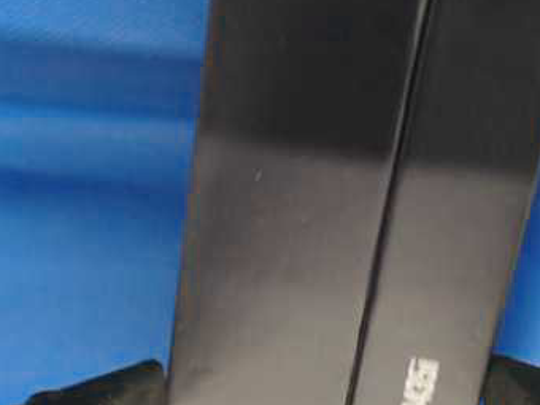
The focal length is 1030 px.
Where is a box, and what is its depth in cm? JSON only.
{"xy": [502, 11], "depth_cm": 14.5}
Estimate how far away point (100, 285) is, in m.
0.271
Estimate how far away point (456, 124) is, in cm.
15.3
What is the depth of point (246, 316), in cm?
16.9
